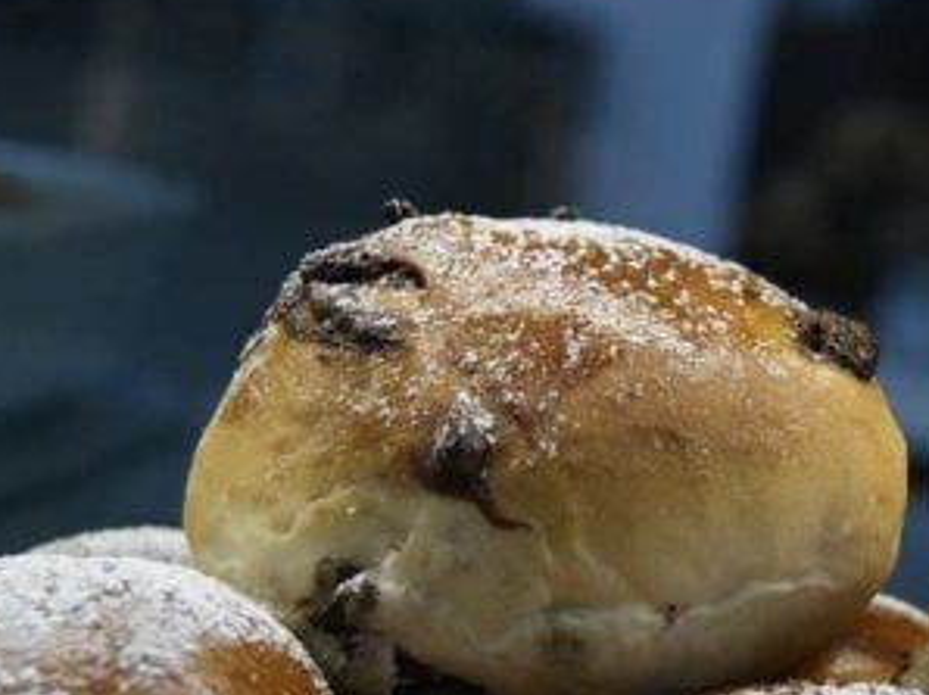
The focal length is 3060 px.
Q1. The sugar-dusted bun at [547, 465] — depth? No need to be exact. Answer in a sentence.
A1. I'd estimate 384 millimetres.

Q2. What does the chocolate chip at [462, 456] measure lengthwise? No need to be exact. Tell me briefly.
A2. Roughly 17 millimetres at its longest.

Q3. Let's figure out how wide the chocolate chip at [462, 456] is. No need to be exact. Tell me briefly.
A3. Something like 10 millimetres.

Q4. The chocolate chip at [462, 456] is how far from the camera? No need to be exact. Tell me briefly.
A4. 383 millimetres from the camera.

